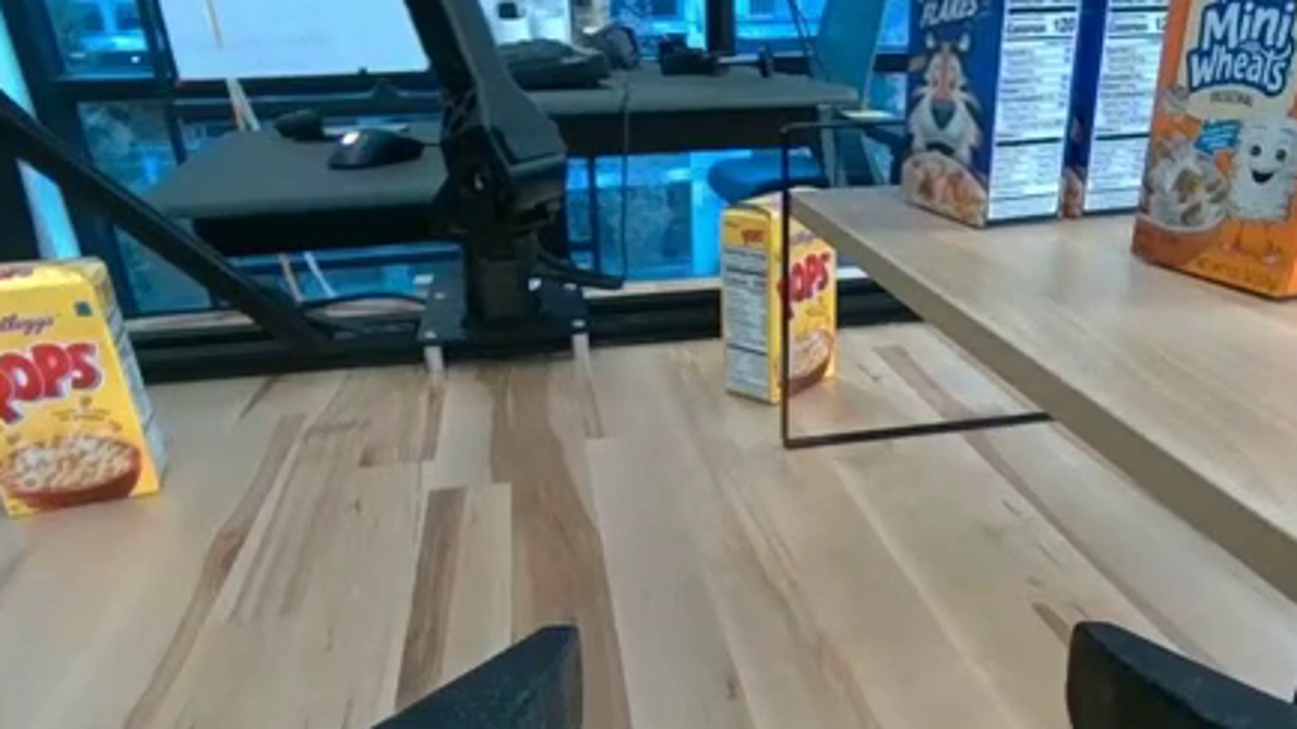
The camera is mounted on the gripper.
The true width of the yellow box at (x=757, y=273) is 76mm.
Out of the blue cereal box at (x=1002, y=186) and the yellow box at (x=757, y=273), closest to the camera is the blue cereal box.
distance from the yellow box at (x=757, y=273) to the blue cereal box at (x=1002, y=186) is roughly 215mm
